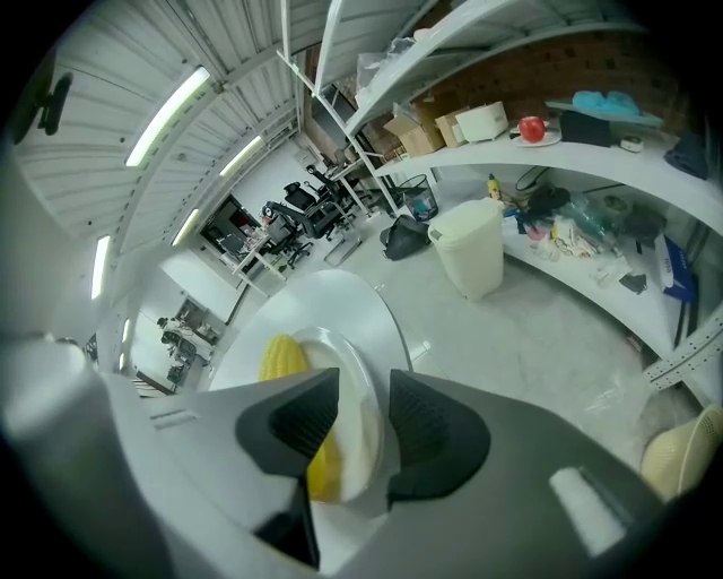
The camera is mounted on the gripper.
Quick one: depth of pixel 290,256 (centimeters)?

It's 302 centimeters away.

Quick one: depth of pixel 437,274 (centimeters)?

It's 98 centimeters away.

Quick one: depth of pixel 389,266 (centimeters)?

It's 131 centimeters away.

